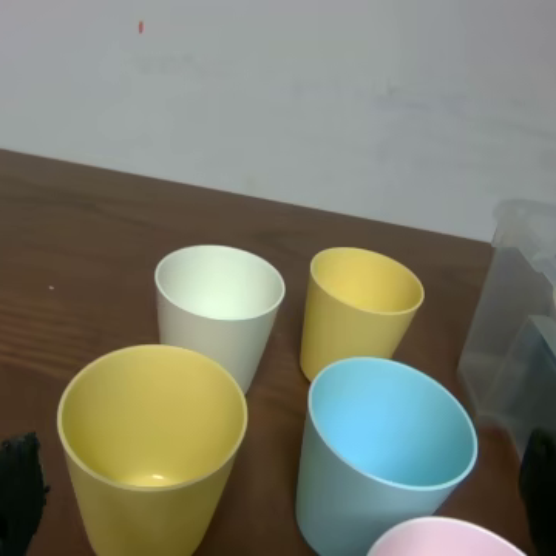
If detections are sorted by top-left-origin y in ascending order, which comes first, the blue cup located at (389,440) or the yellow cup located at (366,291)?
The yellow cup.
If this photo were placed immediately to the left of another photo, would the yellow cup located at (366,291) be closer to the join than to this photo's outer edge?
Yes.
